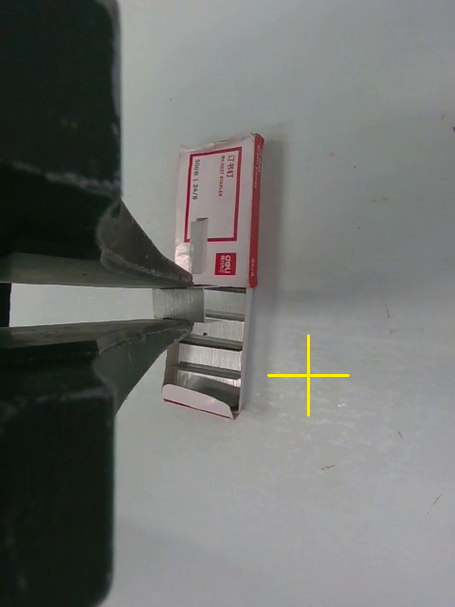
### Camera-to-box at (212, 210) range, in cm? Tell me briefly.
Somewhere near 16 cm.

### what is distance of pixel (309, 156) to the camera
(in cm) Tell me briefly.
That's 16 cm.

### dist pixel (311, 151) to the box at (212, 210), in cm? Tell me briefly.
Roughly 5 cm in a straight line.

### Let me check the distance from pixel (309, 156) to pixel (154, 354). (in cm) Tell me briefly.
Close to 11 cm.

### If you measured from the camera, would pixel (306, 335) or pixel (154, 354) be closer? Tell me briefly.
Pixel (154, 354) is closer.

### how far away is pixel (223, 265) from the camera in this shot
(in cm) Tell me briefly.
About 16 cm from the camera.

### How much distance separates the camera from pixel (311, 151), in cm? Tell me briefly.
Close to 16 cm.

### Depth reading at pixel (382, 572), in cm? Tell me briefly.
Depth: 14 cm.

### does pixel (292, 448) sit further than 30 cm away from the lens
No.

